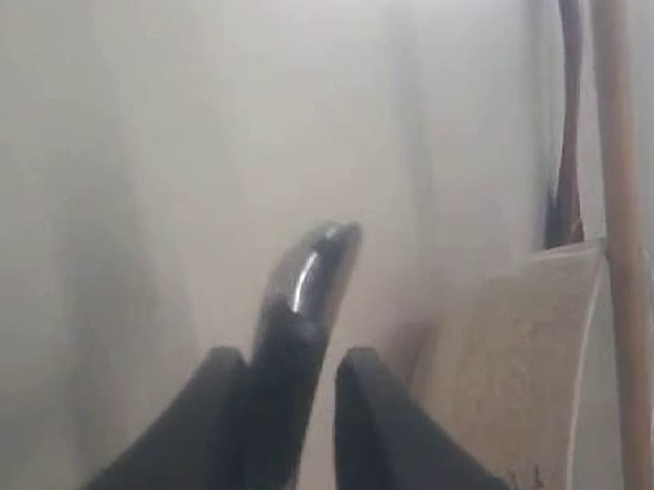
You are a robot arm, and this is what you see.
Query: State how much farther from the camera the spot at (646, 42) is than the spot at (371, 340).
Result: 335 millimetres.
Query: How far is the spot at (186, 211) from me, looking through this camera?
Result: 147 millimetres.
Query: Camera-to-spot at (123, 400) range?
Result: 136 millimetres.
